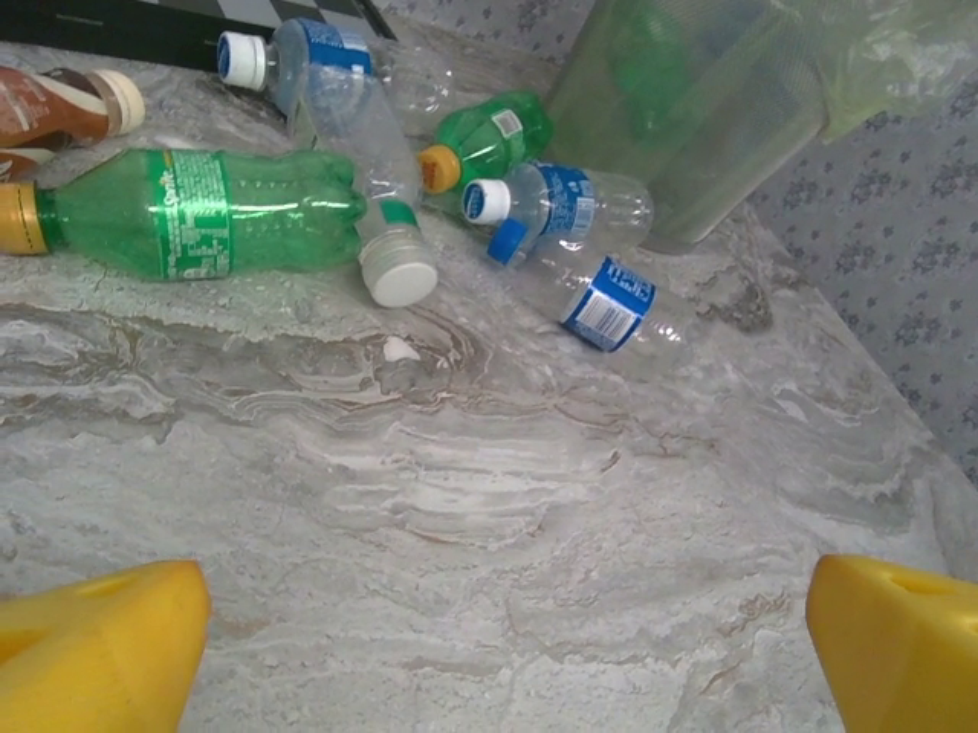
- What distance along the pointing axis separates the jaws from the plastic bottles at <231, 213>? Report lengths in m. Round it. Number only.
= 0.21
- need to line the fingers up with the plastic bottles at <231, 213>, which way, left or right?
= left
